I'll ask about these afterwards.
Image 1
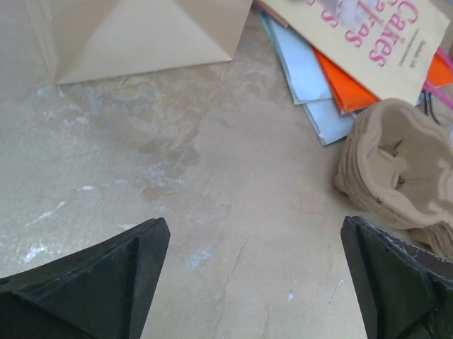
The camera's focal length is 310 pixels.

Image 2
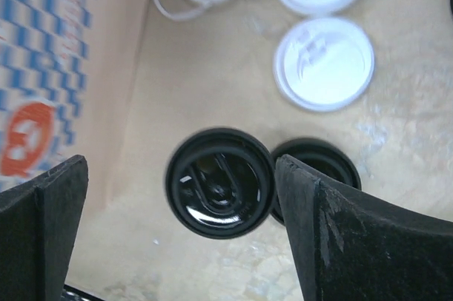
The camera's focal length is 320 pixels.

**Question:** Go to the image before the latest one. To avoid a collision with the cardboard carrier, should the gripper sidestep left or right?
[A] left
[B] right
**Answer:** A

